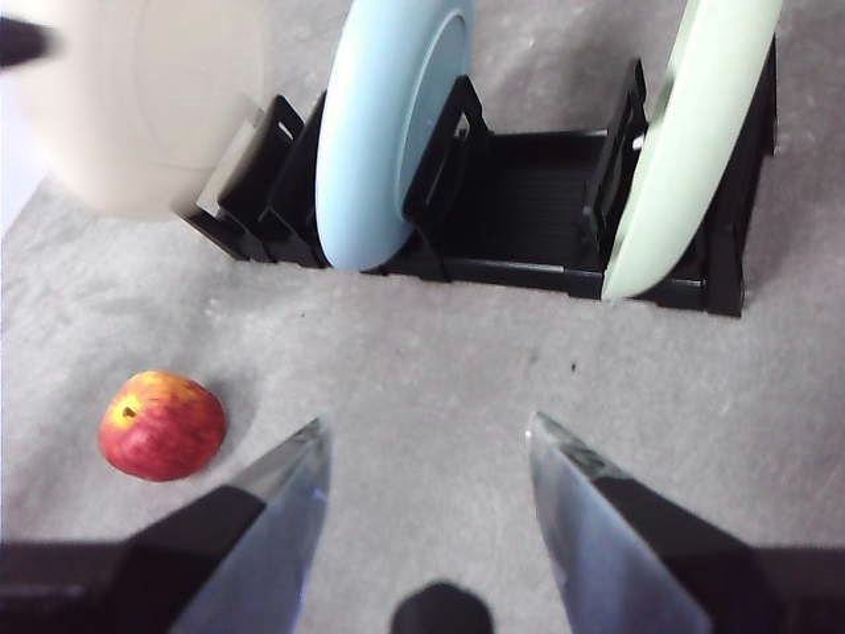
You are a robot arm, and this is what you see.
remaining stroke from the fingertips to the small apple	21.6 cm
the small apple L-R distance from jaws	left 17.2 cm
